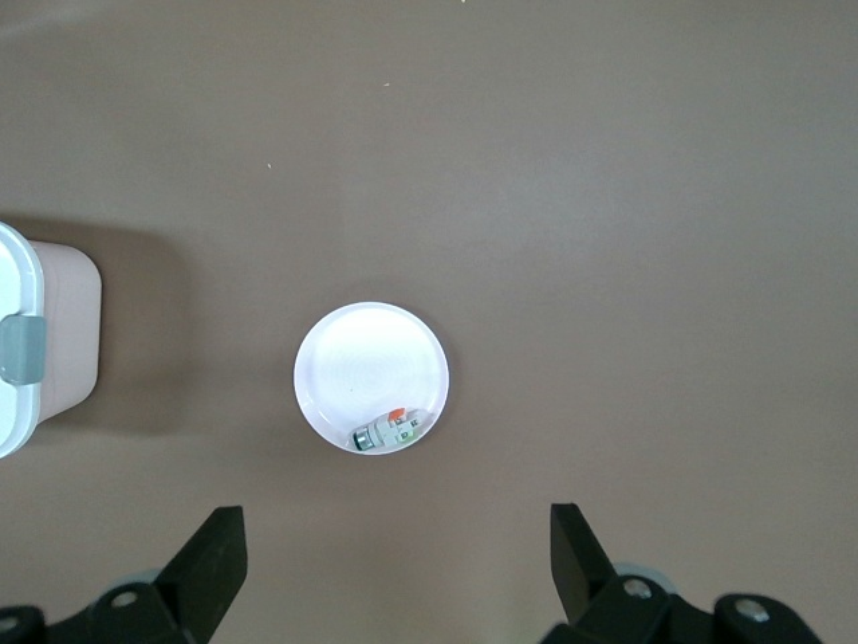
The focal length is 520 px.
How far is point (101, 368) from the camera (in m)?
0.640
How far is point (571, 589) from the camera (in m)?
0.128
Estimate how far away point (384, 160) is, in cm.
61.2
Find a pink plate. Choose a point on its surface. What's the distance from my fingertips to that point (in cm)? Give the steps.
Where the fingertips would meet: at (397, 513), depth ≈ 16.4 cm
Pink plate: at (363, 354), depth ≈ 62.8 cm
Forward = object depth − fingertip depth = 62.8 − 16.4 = 46.4 cm
Right of the fingertips ≈ -7.1 cm
Down from the fingertips ≈ -2.3 cm
Total distance = √(forward² + right² + down²) = √(46.4² + (-7.1)² + (-2.3)²) = 47.0 cm
